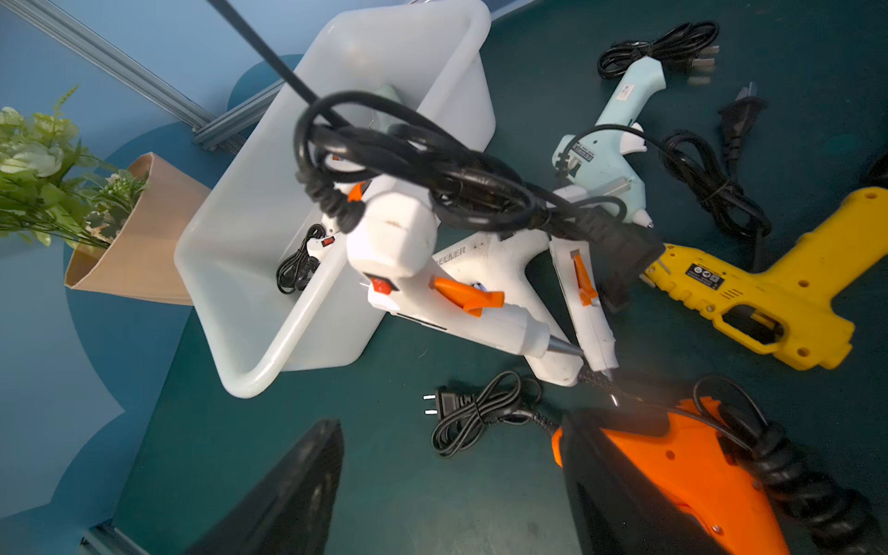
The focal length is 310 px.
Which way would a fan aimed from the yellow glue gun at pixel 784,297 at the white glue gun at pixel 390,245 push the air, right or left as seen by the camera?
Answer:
left
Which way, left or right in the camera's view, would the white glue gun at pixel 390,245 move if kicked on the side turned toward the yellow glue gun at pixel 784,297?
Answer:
left
